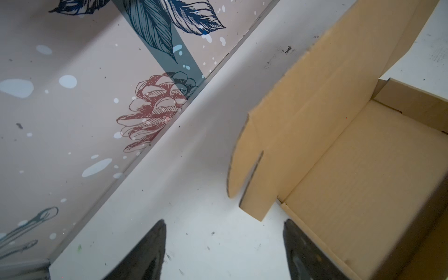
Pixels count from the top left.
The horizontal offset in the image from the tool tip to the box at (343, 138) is 0.232 meters to the right.
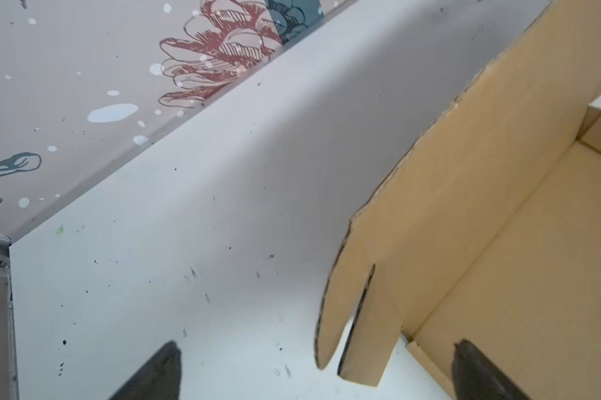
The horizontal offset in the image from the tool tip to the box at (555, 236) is 0.235 meters to the right.
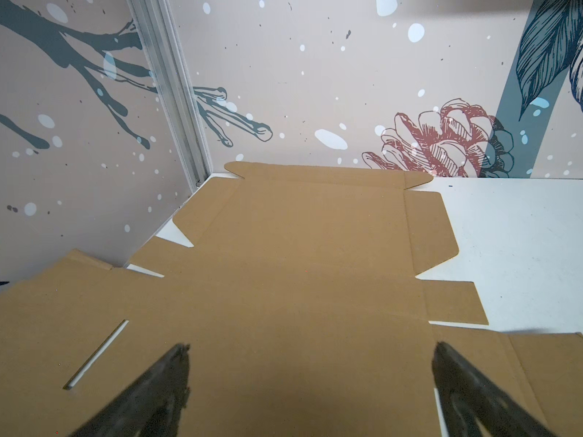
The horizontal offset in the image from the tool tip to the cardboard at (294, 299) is 0.014 meters to the left.
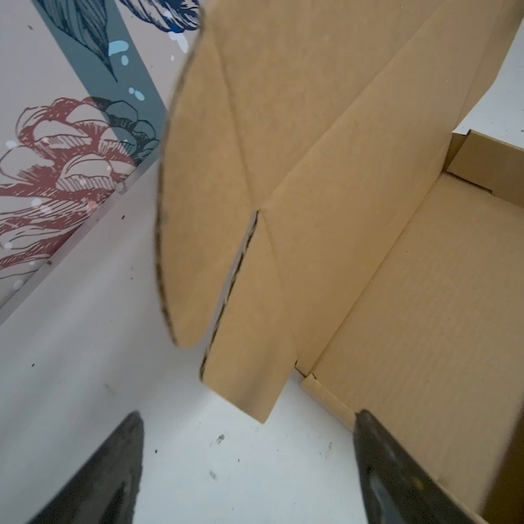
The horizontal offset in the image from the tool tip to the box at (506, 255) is 0.250 meters to the right.
